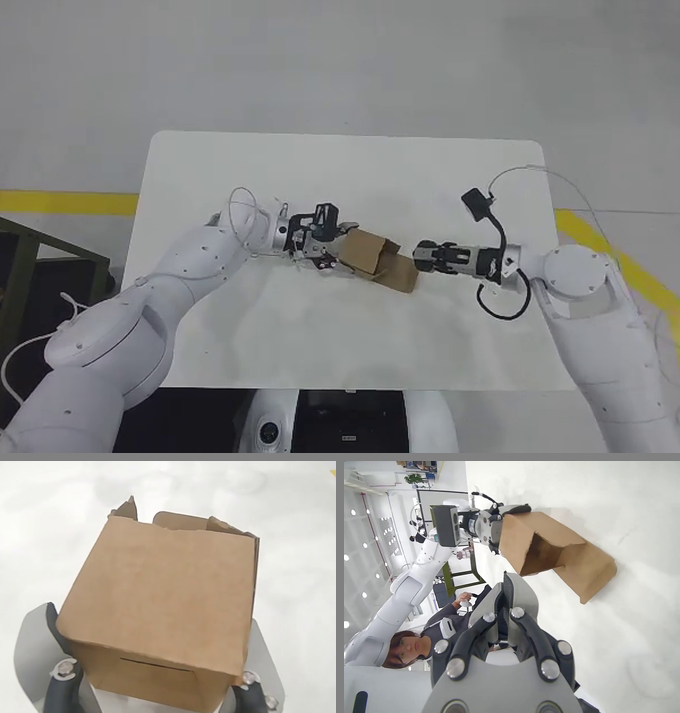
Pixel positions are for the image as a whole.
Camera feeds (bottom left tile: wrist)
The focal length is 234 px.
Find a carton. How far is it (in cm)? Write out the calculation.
Position in the image: (165, 594)
Opposite edges: (74, 583), (250, 630)
Size in the image = sqrt((250 - 74)^2 + (630 - 583)^2) = 182 px
Actual size: about 8.1 cm
Distance from the camera = focal length * actual size / size in the image = 234 * 8.1 / 182 = 10.4 cm
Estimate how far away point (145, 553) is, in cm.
11.8
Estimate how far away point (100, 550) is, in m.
0.12
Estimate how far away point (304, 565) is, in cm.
22.6
